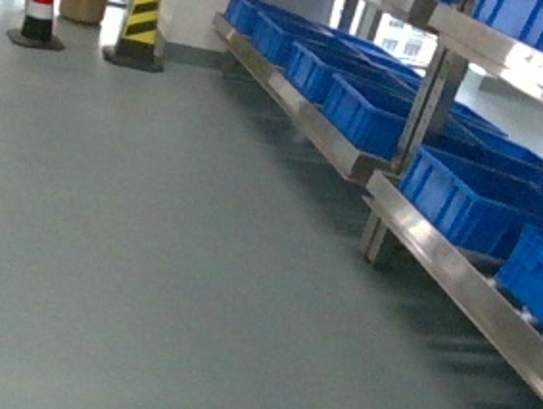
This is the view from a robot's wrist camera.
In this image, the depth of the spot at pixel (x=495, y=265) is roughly 2.32 m.
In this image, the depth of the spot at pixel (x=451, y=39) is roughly 2.35 m.
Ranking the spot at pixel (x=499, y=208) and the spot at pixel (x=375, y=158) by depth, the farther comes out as the spot at pixel (x=375, y=158).
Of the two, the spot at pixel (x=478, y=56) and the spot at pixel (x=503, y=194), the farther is the spot at pixel (x=503, y=194).
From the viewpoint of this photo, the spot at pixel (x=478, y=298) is 2.14 m away.
